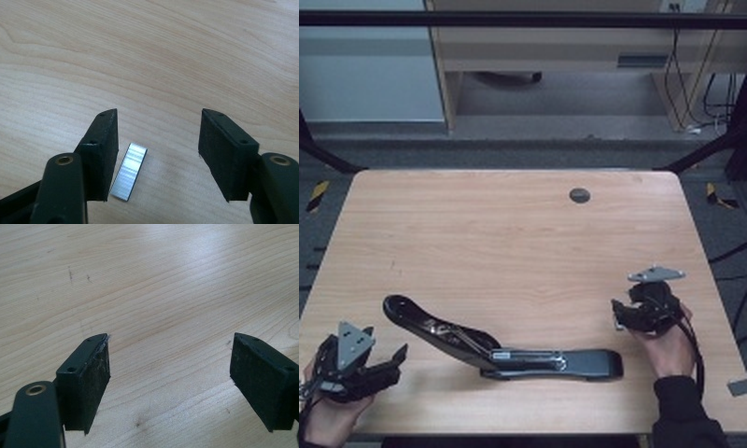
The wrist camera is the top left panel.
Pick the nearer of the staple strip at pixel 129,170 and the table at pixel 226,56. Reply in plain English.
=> Closer: the staple strip
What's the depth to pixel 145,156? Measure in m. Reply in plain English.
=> Its depth is about 0.136m.
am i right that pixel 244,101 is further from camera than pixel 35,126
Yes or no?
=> yes
